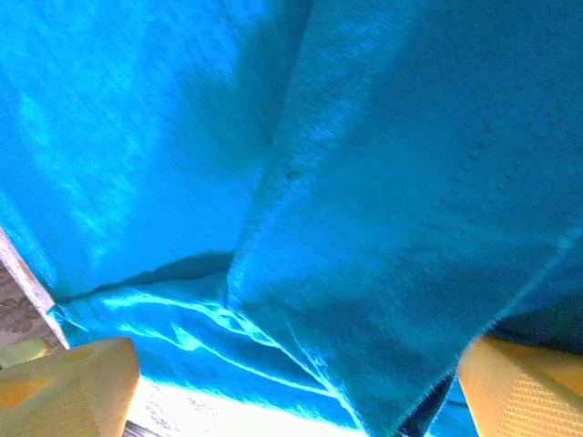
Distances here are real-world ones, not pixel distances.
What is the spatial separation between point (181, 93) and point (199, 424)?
0.981 feet

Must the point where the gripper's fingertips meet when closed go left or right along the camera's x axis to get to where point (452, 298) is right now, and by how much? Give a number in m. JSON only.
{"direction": "right", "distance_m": 0.038}

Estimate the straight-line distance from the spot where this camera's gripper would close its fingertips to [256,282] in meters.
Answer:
0.029

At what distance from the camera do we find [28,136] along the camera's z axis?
223 millimetres

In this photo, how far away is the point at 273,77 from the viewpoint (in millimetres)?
95

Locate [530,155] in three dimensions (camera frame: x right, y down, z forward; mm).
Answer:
(45, -12, 67)

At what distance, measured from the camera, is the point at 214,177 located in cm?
13.0

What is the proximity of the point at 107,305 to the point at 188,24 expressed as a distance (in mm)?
232

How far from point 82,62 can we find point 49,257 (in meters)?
0.261

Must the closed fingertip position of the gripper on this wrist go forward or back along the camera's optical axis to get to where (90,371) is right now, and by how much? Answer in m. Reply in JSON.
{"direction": "back", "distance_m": 0.019}

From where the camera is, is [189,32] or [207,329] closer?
[189,32]

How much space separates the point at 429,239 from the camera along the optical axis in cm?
8.6

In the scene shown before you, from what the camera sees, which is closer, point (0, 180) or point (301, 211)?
point (301, 211)

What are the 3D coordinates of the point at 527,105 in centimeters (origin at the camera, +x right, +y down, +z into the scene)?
(4.3, -2.1, 6.4)

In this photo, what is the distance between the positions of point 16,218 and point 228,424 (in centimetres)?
28.4

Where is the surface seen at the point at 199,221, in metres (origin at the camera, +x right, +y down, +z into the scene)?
(-0.040, 0.001, 0.150)

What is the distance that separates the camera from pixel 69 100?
0.552 feet

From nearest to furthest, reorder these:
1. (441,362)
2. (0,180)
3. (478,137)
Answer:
1. (478,137)
2. (441,362)
3. (0,180)

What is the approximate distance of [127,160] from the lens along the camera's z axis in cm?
16.3

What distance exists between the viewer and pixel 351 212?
0.094 meters

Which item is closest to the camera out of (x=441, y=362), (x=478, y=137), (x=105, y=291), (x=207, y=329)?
(x=478, y=137)

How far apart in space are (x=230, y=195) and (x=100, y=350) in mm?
65

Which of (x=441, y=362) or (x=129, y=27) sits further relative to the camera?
(x=129, y=27)

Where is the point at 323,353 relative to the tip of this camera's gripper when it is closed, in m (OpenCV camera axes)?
(0.008, 0.006, 0.016)

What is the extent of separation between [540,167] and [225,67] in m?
0.083

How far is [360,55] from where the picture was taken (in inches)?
3.02

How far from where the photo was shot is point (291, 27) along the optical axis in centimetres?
8.5
